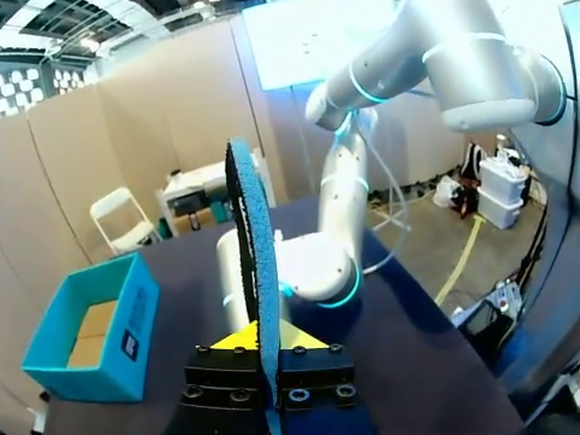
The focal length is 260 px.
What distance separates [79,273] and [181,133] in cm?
173.9

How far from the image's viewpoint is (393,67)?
0.299m

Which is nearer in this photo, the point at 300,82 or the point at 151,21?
the point at 300,82

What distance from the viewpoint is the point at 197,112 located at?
1.948 meters

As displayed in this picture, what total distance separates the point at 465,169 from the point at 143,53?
11.099 feet

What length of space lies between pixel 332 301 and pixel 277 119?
1.911 m

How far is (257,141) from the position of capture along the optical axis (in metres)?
2.118

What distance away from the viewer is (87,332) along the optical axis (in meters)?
0.509

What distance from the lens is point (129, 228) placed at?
6.855 ft

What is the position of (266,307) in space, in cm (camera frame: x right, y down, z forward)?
(-0.8, 3.1, 8.5)

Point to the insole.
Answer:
(255, 278)

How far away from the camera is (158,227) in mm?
2220

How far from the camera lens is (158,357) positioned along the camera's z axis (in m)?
0.455

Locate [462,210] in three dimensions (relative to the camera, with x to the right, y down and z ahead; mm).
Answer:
(1535, -68, 1901)

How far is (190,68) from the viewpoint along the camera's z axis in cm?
176.1

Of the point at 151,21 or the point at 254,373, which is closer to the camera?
the point at 254,373

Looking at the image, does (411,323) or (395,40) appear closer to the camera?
(395,40)

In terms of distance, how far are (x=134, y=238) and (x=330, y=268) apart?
1.945 m
